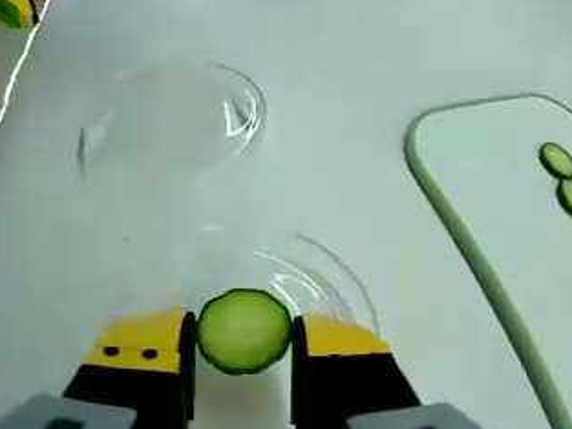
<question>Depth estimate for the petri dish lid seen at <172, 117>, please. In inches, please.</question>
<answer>8.9 in</answer>
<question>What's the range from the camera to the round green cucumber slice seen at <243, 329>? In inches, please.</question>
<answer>4.6 in</answer>
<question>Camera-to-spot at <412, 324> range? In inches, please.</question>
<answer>6.4 in</answer>
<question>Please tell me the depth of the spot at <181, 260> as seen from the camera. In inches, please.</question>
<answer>6.7 in</answer>
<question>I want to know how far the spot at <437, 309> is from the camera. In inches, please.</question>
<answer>6.6 in</answer>
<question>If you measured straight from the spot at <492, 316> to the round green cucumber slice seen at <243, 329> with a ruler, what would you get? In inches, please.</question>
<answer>4.9 in</answer>
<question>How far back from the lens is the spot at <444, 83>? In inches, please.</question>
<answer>11.1 in</answer>
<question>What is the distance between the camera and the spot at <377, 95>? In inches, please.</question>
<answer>10.2 in</answer>
